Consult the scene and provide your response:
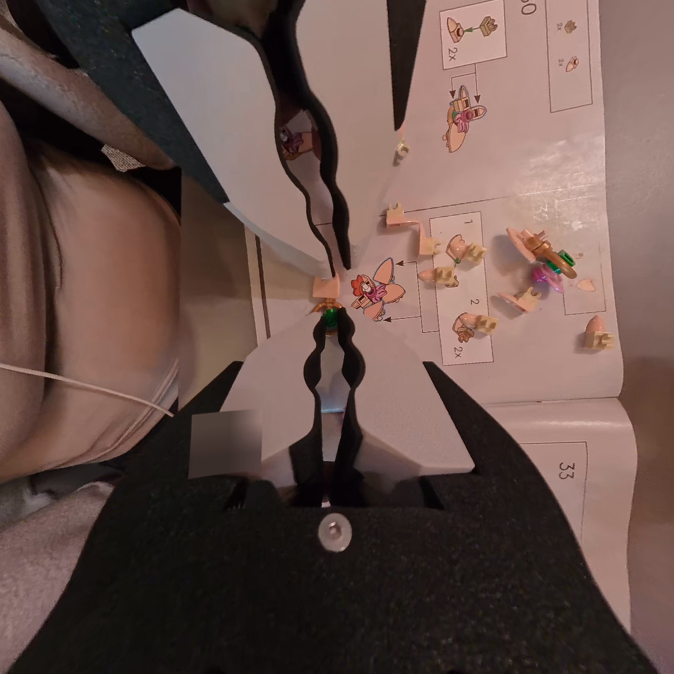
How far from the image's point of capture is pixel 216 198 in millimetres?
91

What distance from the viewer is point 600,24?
0.128 m

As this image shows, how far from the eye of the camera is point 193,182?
15.5 cm

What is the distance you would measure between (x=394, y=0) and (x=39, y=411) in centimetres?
26.3

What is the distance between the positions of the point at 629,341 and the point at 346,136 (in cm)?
15.7

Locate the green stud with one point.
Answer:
(330,315)

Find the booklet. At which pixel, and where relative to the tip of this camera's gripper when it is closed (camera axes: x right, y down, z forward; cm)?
(547, 164), offset (10.1, -7.1, -1.0)

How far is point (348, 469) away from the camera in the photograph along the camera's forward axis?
152 mm

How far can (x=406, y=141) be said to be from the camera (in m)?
0.140

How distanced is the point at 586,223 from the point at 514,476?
135mm

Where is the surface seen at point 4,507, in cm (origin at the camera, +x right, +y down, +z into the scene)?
(-27.4, 14.0, 23.3)

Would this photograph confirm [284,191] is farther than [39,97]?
No

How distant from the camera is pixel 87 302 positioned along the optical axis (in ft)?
0.630

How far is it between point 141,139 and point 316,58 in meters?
0.194

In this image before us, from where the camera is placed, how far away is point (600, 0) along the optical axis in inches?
5.00

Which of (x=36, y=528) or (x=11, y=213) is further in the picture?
(x=36, y=528)

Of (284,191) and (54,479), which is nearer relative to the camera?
(284,191)

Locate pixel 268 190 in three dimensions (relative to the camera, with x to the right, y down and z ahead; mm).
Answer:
(-23, -48, 94)

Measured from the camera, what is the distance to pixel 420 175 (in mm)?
140
